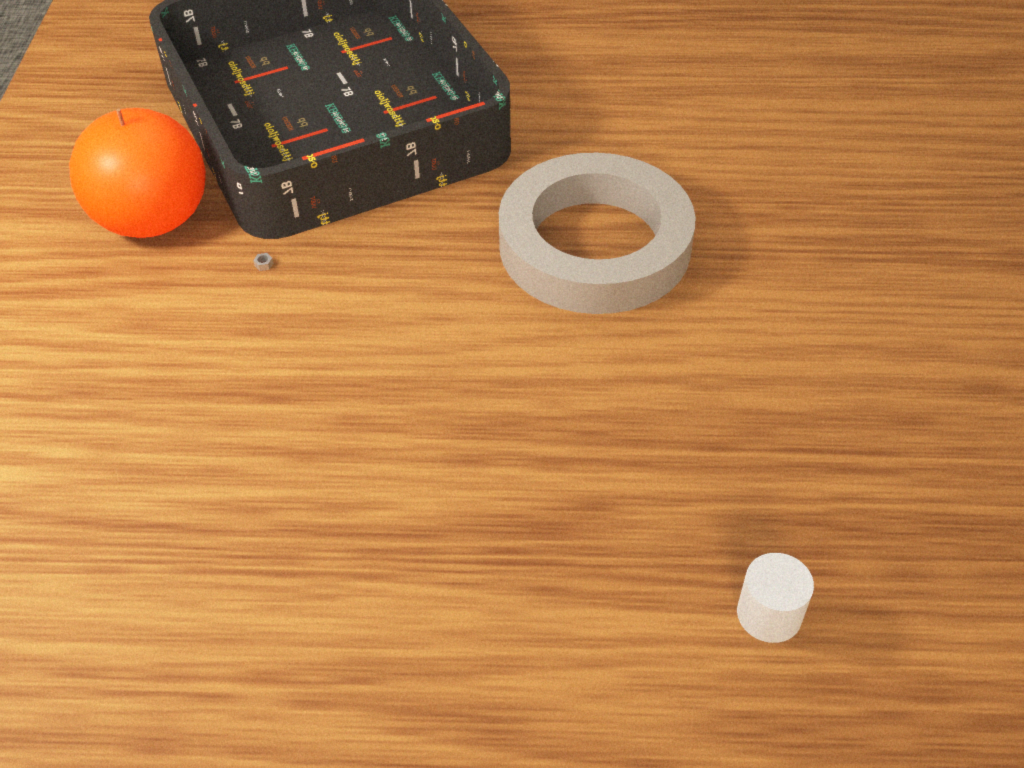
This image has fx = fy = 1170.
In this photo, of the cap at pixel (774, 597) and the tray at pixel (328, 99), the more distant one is the tray.
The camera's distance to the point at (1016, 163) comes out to 29.6 inches.
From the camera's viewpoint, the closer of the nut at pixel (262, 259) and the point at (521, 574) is the point at (521, 574).
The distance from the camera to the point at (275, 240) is 28.0 inches.
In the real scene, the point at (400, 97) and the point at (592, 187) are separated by 6.5 inches, point to point.
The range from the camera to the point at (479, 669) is 20.7 inches.
